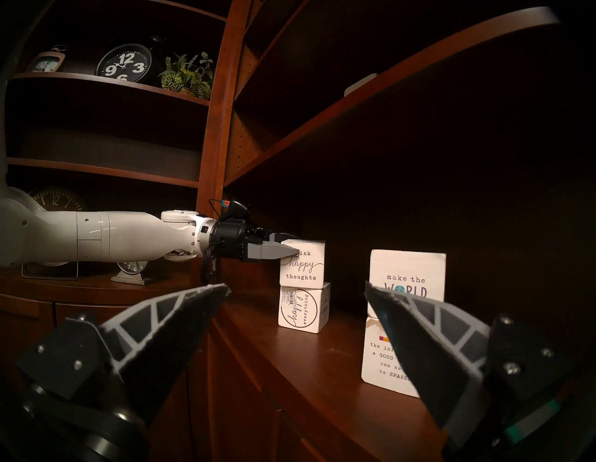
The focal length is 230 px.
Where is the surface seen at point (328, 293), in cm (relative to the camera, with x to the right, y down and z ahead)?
(6.4, 12.8, 42.8)

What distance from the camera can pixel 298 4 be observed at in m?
0.516

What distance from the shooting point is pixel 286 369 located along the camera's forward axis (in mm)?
252

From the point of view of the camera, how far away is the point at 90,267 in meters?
0.702

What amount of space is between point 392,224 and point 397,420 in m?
0.375

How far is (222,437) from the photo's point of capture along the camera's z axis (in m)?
0.484

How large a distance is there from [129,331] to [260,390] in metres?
0.282

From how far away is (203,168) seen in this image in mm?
637

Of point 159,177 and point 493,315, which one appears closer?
point 493,315

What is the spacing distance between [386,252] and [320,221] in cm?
45.5

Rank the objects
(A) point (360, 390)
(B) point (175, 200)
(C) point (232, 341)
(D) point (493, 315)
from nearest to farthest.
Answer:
1. (A) point (360, 390)
2. (D) point (493, 315)
3. (C) point (232, 341)
4. (B) point (175, 200)

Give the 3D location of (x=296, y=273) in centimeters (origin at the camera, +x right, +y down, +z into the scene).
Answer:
(0.3, 8.3, 39.9)

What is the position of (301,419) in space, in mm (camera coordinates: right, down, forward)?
(7, 190, 198)

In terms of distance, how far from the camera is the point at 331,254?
2.087ft

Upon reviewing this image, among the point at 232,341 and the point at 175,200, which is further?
the point at 175,200

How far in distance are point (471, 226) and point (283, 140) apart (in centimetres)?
33.4

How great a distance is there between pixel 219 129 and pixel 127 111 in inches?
14.87

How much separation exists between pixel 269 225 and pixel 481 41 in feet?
2.128

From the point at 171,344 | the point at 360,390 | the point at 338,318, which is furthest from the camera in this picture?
the point at 338,318

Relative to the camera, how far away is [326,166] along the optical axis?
1.268 feet

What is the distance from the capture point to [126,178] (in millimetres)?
582

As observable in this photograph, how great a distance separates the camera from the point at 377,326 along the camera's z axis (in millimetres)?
235

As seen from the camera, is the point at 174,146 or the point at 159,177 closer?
the point at 159,177
